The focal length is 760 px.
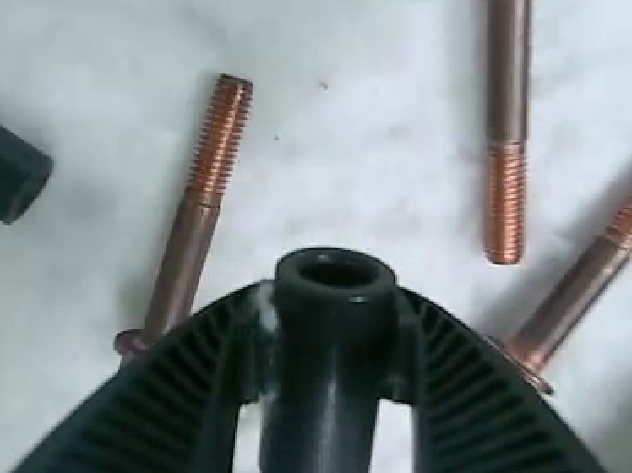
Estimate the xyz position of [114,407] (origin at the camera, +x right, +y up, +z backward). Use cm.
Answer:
(-2.5, -2.1, -9.9)

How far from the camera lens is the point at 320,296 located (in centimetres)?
11.4

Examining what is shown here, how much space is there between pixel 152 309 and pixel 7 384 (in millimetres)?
43

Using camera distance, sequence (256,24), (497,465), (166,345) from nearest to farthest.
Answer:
(497,465) < (166,345) < (256,24)

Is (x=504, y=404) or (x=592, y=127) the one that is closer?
(x=504, y=404)

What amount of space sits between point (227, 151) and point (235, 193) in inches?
0.51

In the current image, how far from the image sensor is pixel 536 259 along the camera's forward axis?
0.600ft

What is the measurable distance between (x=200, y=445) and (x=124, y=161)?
0.097 meters

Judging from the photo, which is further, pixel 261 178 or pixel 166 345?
pixel 261 178

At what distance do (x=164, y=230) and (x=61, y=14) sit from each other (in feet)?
0.174

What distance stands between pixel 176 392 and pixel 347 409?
31 mm

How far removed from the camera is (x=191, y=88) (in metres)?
0.172

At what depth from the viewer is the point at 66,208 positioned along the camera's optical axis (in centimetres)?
17.9

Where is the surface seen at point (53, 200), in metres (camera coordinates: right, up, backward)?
(-0.060, 0.009, -0.179)

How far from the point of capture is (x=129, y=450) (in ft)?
0.304

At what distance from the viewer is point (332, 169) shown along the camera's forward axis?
0.177 metres

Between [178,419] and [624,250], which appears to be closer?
[178,419]

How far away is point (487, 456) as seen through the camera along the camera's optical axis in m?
0.091

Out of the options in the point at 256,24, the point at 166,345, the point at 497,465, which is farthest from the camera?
the point at 256,24

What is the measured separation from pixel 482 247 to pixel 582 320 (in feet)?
0.104

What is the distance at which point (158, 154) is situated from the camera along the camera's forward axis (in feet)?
0.577

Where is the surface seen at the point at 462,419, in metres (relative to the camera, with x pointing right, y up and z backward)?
(0.018, -0.023, -0.097)

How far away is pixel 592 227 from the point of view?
18.1 cm
